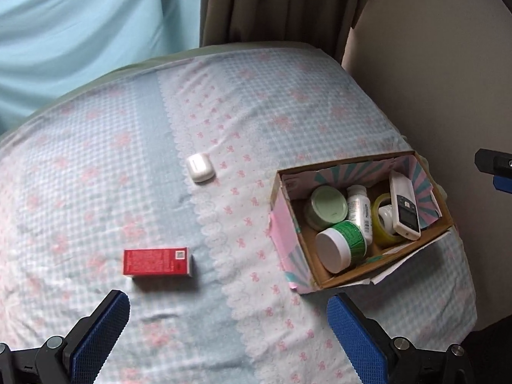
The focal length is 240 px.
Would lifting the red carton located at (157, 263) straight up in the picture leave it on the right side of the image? no
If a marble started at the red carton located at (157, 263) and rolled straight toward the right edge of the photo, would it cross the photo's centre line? yes
